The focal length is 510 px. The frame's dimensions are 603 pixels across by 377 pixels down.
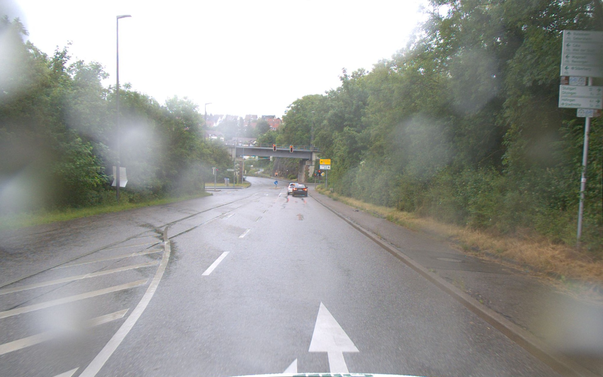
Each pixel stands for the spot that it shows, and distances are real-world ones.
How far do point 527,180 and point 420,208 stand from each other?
30.6 feet

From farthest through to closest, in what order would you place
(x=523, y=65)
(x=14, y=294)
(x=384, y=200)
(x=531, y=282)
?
(x=384, y=200), (x=523, y=65), (x=531, y=282), (x=14, y=294)

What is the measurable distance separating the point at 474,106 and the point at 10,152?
17.6 metres

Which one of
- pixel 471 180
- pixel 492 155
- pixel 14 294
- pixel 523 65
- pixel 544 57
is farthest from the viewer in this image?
pixel 492 155

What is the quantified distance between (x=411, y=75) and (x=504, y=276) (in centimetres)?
1303

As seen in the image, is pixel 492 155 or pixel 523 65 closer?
pixel 523 65

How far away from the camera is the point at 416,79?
20488 mm

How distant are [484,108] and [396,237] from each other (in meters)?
5.75

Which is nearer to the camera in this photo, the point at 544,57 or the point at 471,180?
the point at 544,57

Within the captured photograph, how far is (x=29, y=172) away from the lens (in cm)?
2122

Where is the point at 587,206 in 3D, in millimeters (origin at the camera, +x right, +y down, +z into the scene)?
(5550, 401, 10026)

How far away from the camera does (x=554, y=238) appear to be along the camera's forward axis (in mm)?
10705

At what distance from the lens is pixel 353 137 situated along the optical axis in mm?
46026

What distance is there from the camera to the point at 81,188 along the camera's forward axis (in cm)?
2552

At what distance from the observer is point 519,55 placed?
1221 centimetres

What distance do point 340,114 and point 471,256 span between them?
1471 inches

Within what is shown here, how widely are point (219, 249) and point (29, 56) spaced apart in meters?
13.1

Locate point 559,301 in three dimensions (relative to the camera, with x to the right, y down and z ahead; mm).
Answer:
(3330, 1460, 6682)

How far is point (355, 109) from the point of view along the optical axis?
4674 centimetres

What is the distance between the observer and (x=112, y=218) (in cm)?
2031

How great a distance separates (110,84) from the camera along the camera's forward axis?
34.2 meters

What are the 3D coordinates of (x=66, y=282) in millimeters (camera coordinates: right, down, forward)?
(-3532, 1367, 7458)

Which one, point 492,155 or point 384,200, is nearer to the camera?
point 492,155
